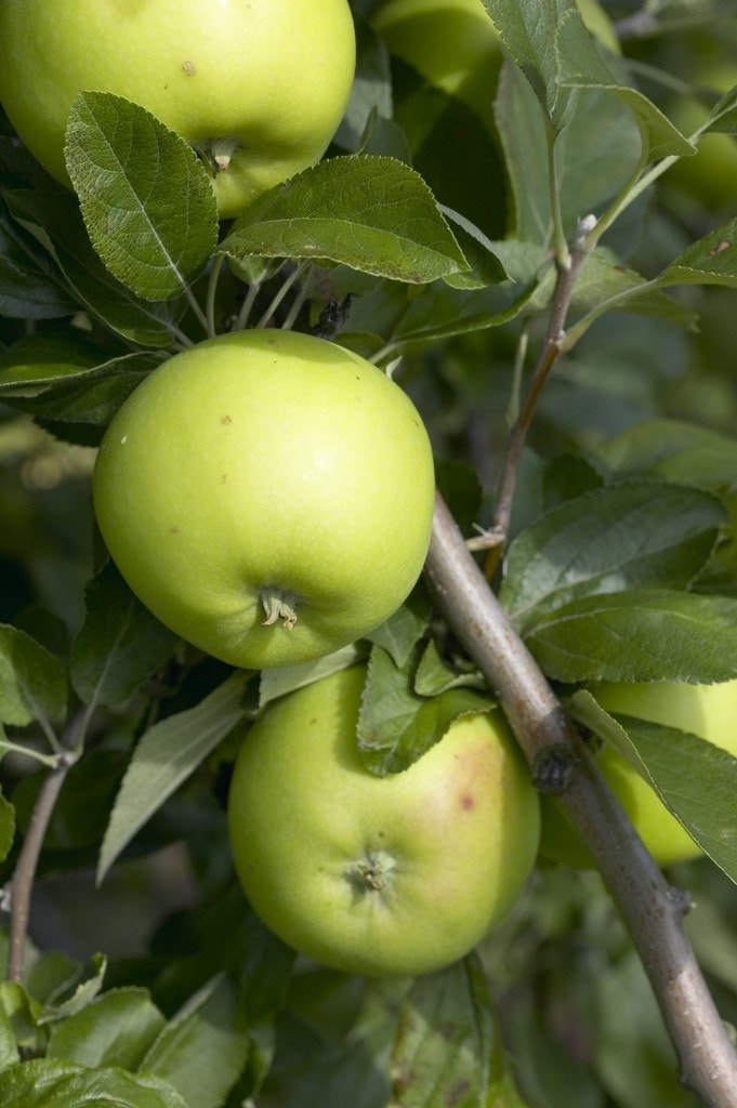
Give the depth of the apple at (266, 497) relative to the camera. (in cm) Return JSON.

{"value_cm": 37.1}

Estimate how far from the lens the twig at (535, 388) is. (in cm) Return JSON.

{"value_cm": 45.4}

Between the green leaf at (352, 222) and the pale green leaf at (169, 762), which is further from where the shot was taken? Return JSON.

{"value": "pale green leaf"}

Straight-line distance, the green leaf at (352, 222) to the twig at (535, 388), in cm? Return JSON.

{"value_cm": 9.3}

